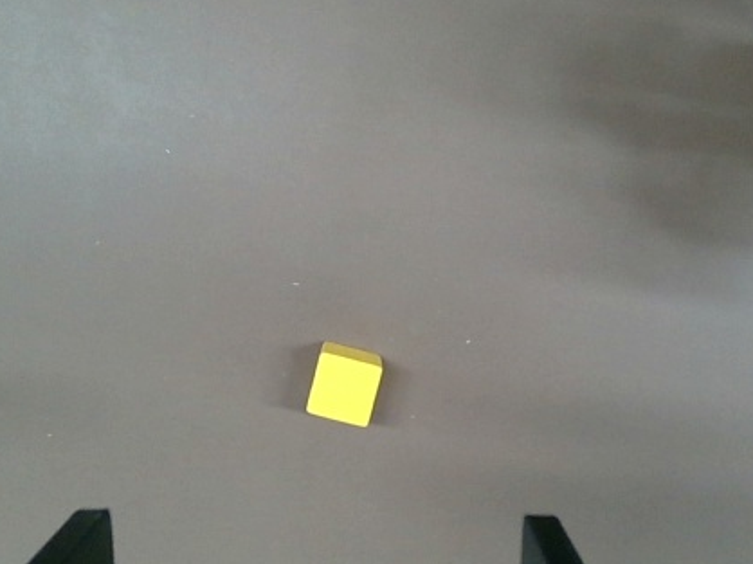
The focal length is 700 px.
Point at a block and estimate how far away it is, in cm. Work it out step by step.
Location: (348, 375)
Edges: (336, 421), (354, 347)
Apparent size = √((354 - 336)² + (421 - 347)²) = 76 px
True size ≈ 6.0 cm
Distance = focal length × true size / apparent size = 700 × 6.0 / 76 = 55.3 cm
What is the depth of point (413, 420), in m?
0.587
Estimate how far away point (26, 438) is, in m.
0.588
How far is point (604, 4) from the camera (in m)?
0.555
